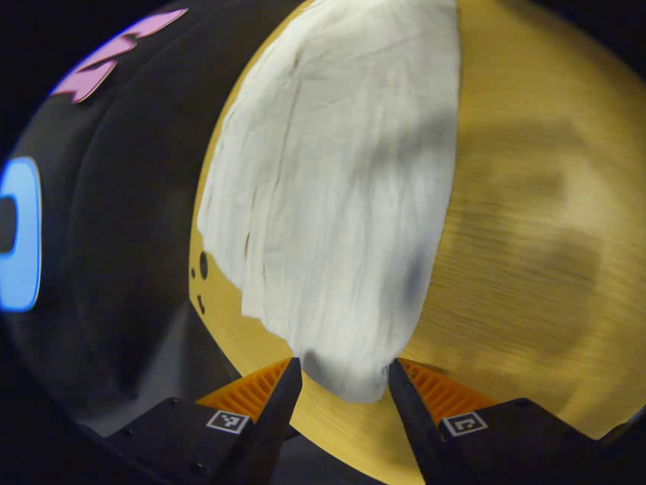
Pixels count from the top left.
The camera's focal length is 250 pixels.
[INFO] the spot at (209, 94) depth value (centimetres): 39.6
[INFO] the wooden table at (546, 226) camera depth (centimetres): 7.6
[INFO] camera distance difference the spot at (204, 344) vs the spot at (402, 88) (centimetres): 38.0
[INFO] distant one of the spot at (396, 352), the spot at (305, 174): spot at (305, 174)
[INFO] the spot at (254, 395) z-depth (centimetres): 8.7
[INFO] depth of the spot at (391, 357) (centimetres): 13.6
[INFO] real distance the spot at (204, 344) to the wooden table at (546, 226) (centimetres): 66.7
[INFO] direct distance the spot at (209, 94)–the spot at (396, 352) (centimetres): 61.0
